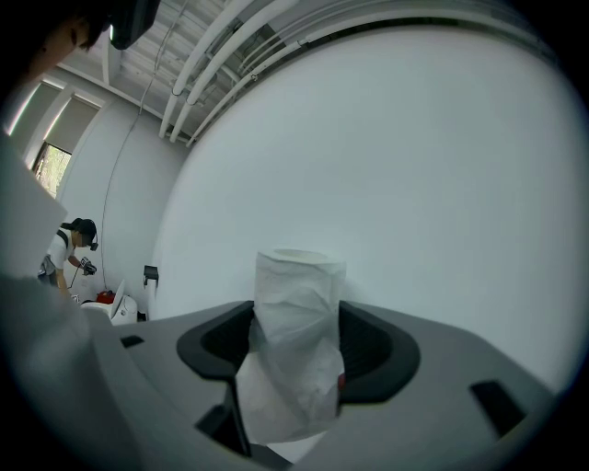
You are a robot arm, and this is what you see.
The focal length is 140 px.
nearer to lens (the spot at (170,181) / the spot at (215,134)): the spot at (215,134)
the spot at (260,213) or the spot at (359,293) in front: the spot at (359,293)
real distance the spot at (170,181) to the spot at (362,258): 230.4 centimetres
